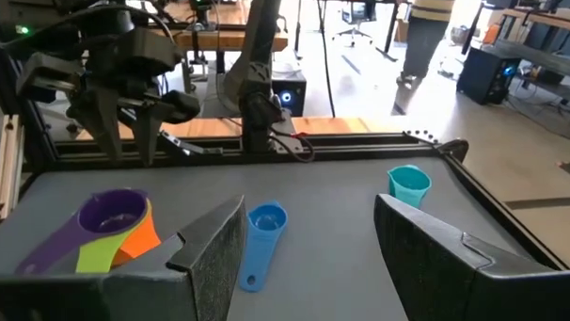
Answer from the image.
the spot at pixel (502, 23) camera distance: 309 centimetres
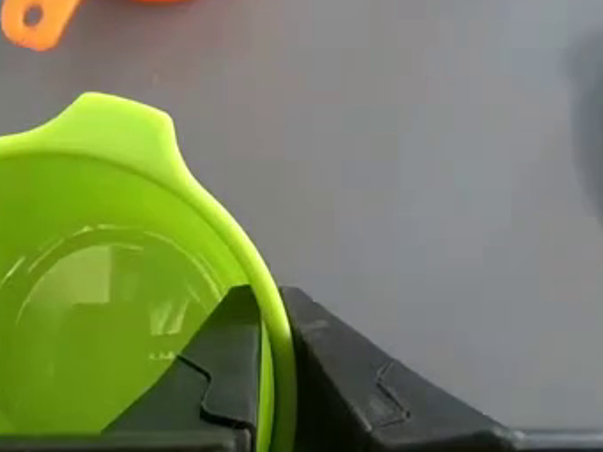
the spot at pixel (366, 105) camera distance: 25 centimetres
